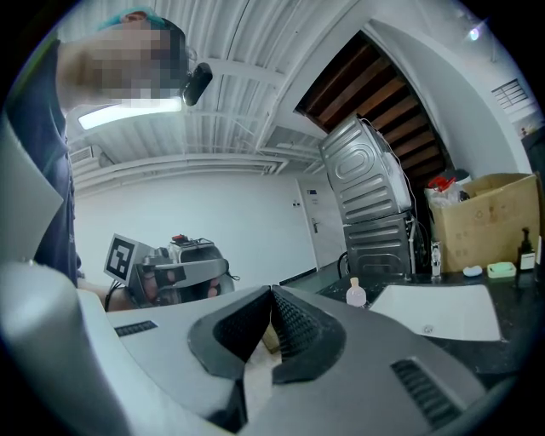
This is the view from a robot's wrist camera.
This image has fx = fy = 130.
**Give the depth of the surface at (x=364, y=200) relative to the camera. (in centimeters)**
about 85.2 cm

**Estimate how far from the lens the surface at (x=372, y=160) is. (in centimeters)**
about 74.7 cm

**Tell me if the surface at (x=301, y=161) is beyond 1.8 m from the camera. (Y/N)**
Y

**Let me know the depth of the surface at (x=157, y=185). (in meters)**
about 1.720 m

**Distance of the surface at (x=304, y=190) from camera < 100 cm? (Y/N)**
N

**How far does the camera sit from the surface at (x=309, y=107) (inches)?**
about 53.1 in

